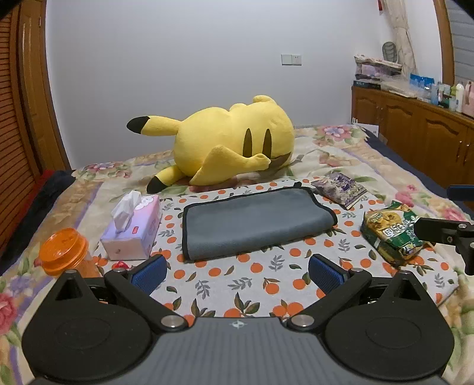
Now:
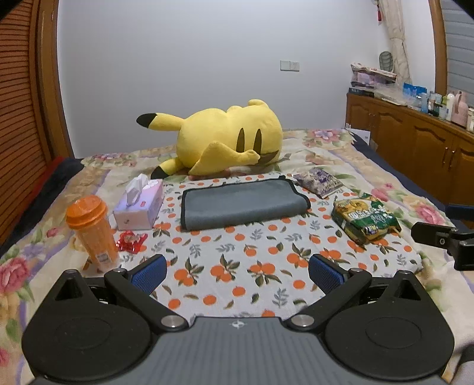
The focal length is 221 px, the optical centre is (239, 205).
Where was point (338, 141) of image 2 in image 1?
[351, 138]
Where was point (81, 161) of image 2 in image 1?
[73, 174]
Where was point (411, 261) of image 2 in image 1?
[449, 281]
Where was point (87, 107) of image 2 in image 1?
[80, 113]
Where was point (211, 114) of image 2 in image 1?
[212, 114]
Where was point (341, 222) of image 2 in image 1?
[373, 240]
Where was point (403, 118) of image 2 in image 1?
[413, 111]
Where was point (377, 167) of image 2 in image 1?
[396, 166]
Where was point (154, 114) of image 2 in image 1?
[146, 117]
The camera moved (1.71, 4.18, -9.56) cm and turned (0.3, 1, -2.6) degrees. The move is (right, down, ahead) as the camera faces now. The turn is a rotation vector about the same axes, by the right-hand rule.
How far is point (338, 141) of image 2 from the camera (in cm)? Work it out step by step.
In image 1: (351, 138)
Lens distortion: too large to triangulate
Estimated depth ≈ 104.2 cm
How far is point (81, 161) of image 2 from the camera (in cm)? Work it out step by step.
In image 1: (73, 174)
Lens distortion: too large to triangulate
Estimated depth ≈ 84.7 cm
